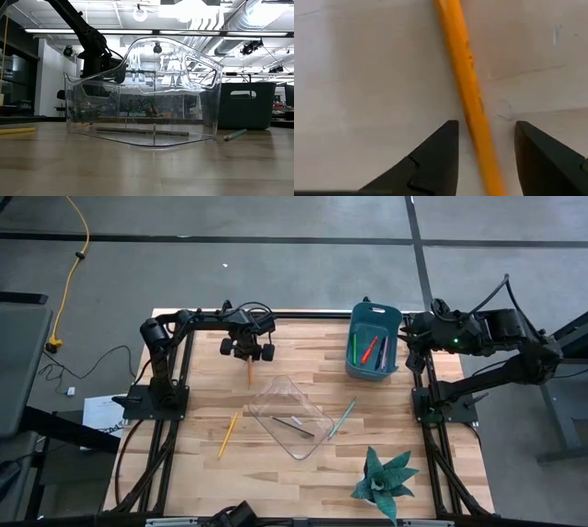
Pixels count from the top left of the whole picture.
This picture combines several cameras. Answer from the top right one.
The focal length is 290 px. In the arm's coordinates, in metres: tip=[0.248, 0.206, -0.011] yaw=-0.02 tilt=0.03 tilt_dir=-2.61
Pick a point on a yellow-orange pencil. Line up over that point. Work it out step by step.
Yellow-orange pencil: pixel (459, 38)
Where the gripper would land: (492, 135)
Error right in the image ≈ -0.012 m
Error up in the image ≈ 0.037 m
Image right, in the arm's axes = (cos(yaw), sin(yaw)) = (cos(-0.02), sin(-0.02)) = (1.000, -0.020)
Image up, in the arm's axes = (-sin(yaw), cos(yaw)) = (0.020, 1.000)
Move = error right × image right + error up × image up = -0.012 × (1.000, -0.020) + 0.037 × (0.020, 1.000) = (-0.011, 0.037) m
New position = tip + move = (0.248, 0.206) + (-0.011, 0.037) = (0.237, 0.243) m
Length of the move = √((-0.011)² + 0.037²) = 0.039 m
Lined up before the move (within 0.02 m)? 0.039 ≥ 0.02, so no
